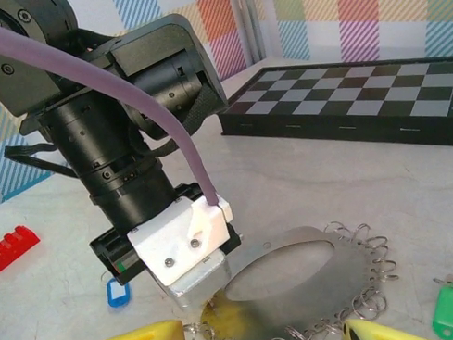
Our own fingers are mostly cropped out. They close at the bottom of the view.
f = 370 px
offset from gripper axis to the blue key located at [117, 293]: 149 mm to the left, then 181 mm down.
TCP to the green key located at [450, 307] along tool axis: 147 mm.
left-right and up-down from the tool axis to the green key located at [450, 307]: 147 mm to the right, then 124 mm down.
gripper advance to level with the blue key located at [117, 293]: 229 mm.
